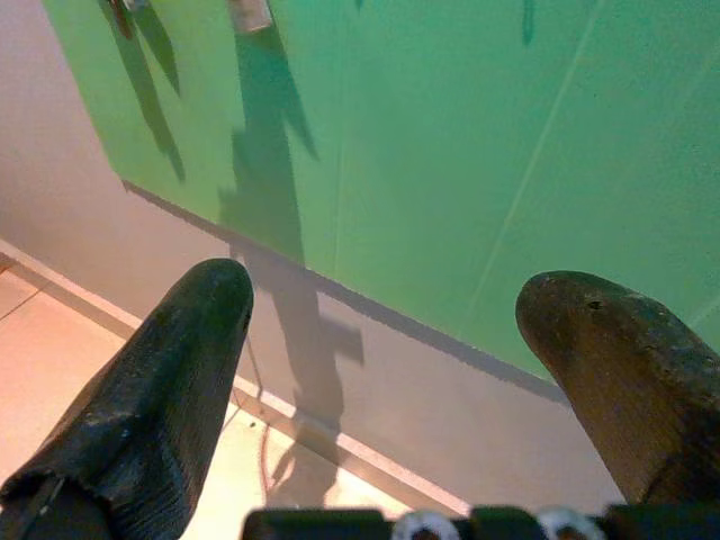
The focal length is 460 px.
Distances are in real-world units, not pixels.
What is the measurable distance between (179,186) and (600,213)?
0.362 meters

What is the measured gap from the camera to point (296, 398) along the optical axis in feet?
2.311

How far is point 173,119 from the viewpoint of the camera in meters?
0.377

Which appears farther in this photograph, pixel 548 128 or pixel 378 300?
pixel 378 300

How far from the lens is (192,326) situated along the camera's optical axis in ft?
0.241

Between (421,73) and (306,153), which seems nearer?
(421,73)

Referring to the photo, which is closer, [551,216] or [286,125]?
[551,216]

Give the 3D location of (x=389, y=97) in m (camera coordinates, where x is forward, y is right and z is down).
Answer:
(0.261, 0.017, -0.095)

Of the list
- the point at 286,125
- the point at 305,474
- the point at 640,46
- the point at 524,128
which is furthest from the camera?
the point at 305,474

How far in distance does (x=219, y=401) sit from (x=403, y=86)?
8.56 inches

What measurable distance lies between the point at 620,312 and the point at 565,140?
0.178 metres

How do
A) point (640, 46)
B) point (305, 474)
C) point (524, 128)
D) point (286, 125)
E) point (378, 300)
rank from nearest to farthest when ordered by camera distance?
point (640, 46)
point (524, 128)
point (286, 125)
point (378, 300)
point (305, 474)

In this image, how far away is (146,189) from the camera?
0.477 meters

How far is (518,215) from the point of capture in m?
0.266

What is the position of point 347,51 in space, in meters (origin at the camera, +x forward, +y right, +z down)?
(0.256, -0.007, -0.120)

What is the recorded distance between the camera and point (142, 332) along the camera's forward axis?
0.232ft

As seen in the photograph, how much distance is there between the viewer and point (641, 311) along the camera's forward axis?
0.074 m

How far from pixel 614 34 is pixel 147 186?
0.429 metres

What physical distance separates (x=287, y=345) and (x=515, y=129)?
42.3 cm

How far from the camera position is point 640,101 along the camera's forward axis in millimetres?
200

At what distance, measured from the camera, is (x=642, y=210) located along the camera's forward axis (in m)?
0.228

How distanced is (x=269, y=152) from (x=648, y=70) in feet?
0.790

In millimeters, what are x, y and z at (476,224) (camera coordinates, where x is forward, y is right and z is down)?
(285, 73, -25)
